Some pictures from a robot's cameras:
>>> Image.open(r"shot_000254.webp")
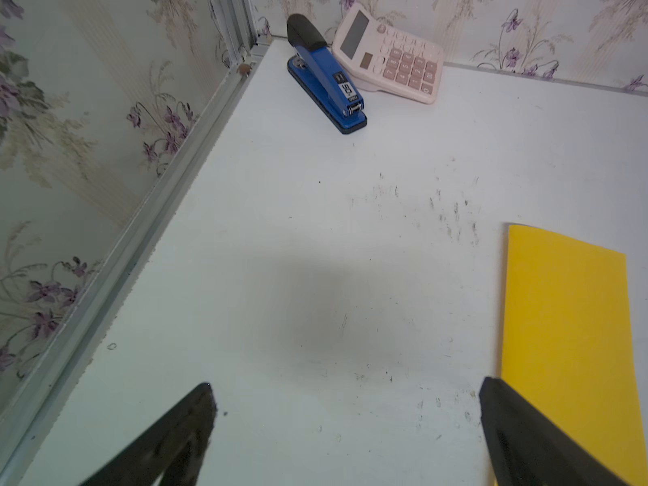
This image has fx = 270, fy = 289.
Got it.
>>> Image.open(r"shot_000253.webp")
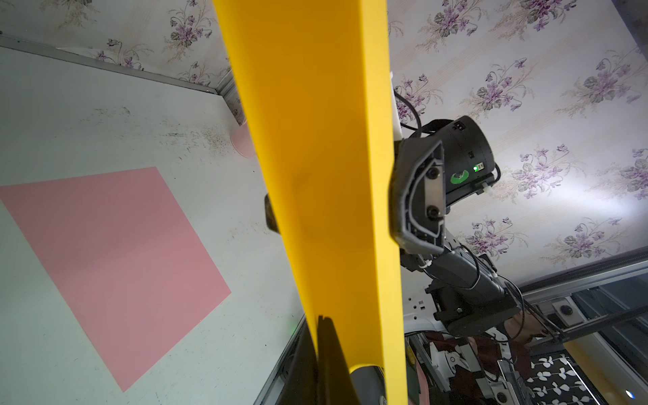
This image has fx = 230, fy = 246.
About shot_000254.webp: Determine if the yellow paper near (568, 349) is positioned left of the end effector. no
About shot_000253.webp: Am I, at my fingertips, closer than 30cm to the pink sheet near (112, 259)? no
